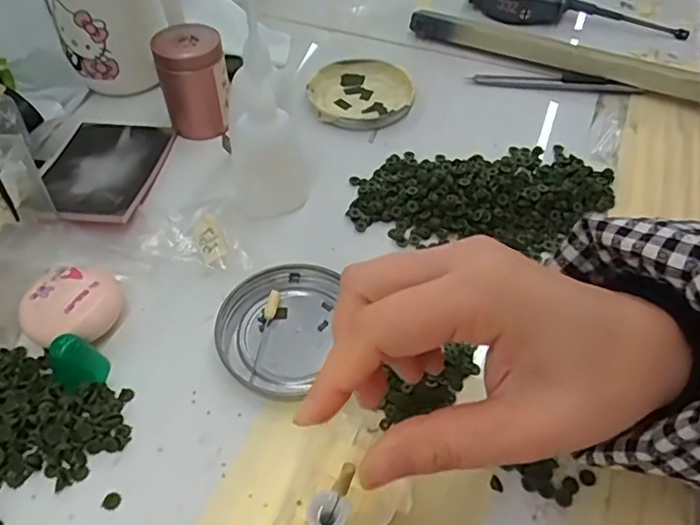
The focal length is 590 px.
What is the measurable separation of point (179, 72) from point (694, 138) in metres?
0.36

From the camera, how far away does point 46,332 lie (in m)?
0.29

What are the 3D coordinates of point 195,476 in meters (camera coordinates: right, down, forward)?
(-0.069, 0.096, 0.262)

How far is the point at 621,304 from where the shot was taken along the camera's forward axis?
208mm

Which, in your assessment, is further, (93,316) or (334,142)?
(334,142)

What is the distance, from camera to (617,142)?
16.16 inches

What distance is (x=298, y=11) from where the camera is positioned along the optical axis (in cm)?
57.4

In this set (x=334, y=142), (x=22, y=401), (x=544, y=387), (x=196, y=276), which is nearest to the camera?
(x=544, y=387)

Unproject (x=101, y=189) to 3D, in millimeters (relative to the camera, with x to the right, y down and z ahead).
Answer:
(-153, -45, 362)

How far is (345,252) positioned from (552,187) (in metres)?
0.14

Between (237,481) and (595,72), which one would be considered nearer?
(237,481)

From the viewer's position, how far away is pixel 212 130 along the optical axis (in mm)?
418

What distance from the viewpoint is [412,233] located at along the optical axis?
356mm

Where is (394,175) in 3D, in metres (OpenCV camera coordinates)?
(0.029, -0.058, 0.388)

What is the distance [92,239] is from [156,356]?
0.298 feet

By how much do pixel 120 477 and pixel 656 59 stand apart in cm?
50.1

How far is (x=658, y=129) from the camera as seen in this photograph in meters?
0.42

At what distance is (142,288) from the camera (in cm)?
32.5

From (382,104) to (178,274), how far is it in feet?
0.69

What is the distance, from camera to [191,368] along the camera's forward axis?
0.30m

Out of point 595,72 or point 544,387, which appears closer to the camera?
point 544,387

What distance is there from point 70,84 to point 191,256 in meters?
0.20

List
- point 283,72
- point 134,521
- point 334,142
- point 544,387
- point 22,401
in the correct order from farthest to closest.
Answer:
1. point 283,72
2. point 334,142
3. point 22,401
4. point 134,521
5. point 544,387
